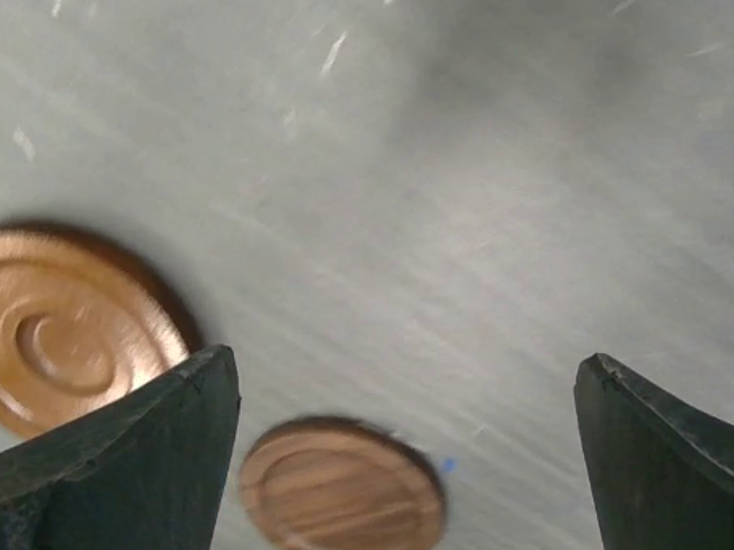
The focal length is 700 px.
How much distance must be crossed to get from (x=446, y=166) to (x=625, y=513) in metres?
0.128

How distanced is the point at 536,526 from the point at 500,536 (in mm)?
17

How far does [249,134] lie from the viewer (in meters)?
0.225

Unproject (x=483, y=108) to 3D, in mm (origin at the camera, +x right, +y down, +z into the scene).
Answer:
(34, -49, 204)

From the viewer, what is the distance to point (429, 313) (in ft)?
0.803

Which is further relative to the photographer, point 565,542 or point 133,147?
point 565,542

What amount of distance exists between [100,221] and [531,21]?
162 mm

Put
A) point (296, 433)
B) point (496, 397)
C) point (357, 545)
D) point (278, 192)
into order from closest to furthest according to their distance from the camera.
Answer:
point (278, 192), point (496, 397), point (296, 433), point (357, 545)

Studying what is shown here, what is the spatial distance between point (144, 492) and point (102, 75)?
16.2 cm

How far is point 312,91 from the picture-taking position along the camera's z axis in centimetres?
21.3

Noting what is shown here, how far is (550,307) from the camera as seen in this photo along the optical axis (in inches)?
9.19

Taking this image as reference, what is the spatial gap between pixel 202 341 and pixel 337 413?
0.060m

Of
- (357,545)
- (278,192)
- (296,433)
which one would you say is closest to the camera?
(278,192)

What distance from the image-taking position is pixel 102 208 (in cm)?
25.1

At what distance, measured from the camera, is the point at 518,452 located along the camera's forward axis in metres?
0.270

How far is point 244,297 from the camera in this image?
0.259 metres

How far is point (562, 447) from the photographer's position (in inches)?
10.38

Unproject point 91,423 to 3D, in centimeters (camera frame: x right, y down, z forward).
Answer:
(-4.0, 2.2, 10.5)

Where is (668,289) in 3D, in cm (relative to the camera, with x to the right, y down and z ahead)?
(9.9, 0.5, 22.1)

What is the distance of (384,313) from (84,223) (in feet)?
0.366

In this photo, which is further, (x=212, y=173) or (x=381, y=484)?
(x=381, y=484)

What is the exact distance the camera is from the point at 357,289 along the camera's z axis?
0.246 m

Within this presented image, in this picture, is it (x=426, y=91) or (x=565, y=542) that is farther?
(x=565, y=542)
